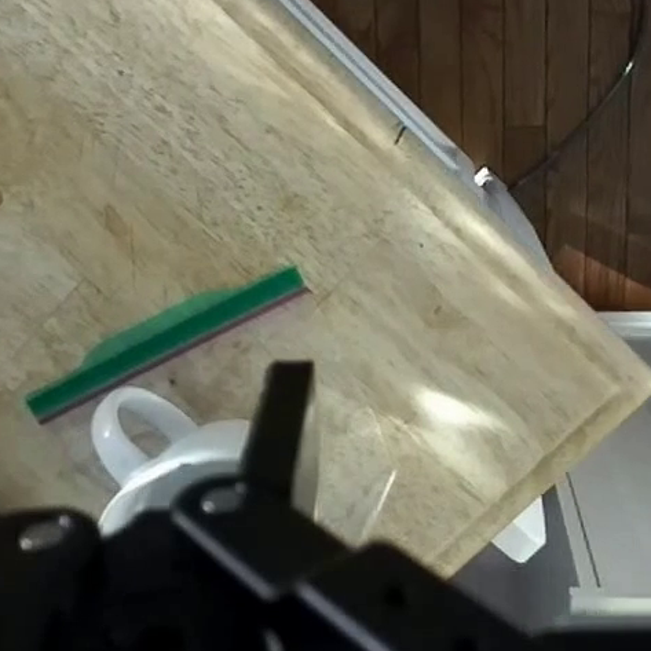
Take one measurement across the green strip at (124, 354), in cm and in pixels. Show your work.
Actual size ≈ 16.6 cm
Edge pixels: (26, 404), (296, 269)
Size in pixels = √((296 − 26)² + (404 − 269)²) = 302 px
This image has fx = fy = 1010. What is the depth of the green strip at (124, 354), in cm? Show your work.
Depth = focal length × actual size / size in pixels = 1010 × 16.6 / 302 = 55.5 cm
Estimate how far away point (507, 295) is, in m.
0.518
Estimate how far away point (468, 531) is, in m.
0.549
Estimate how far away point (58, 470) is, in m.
0.553
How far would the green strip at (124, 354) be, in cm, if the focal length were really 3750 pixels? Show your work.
Depth = focal length × actual size / size in pixels = 3750 × 16.6 / 302 = 206.1 cm
